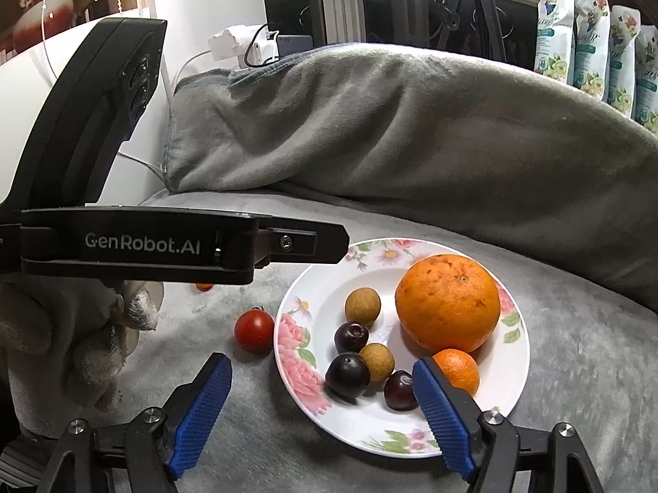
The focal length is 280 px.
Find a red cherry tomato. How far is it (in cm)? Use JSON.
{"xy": [254, 331], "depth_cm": 19.7}
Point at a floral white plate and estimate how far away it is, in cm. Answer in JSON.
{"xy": [513, 394], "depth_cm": 13.2}
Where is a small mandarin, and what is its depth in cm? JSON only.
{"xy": [458, 369], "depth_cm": 14.0}
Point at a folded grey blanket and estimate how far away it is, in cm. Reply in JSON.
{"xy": [410, 131], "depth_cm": 23.8}
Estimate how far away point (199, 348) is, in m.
0.213
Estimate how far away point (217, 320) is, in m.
0.235
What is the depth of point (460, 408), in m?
0.077
